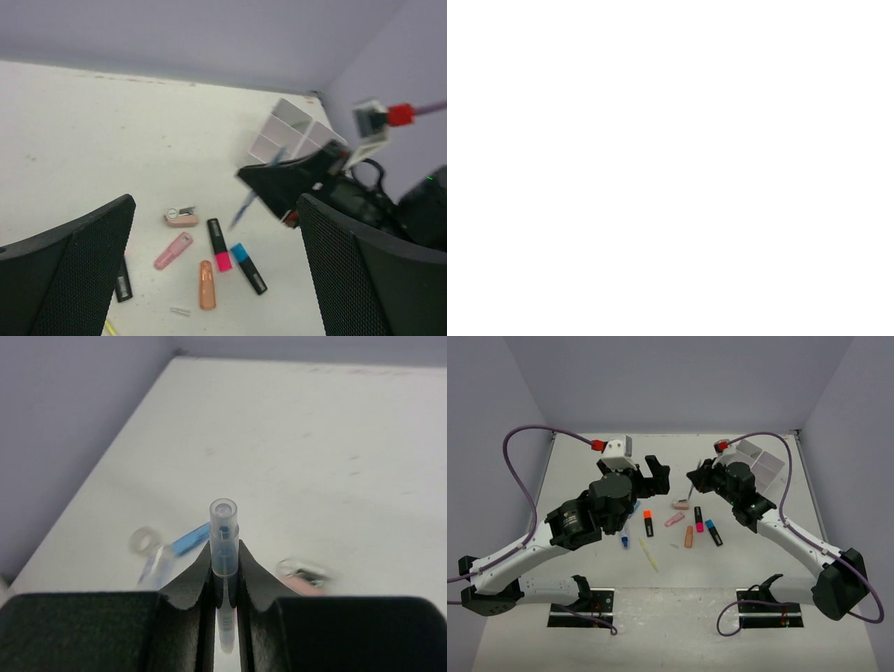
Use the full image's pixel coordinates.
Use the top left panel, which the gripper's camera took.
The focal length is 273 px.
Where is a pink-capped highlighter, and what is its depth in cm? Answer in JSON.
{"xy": [218, 245], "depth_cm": 53.8}
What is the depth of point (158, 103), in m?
0.671
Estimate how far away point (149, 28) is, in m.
0.618
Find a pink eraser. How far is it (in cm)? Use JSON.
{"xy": [172, 250], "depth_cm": 50.3}
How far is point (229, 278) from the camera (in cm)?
53.0
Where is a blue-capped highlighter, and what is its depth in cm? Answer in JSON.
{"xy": [248, 267], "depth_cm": 53.8}
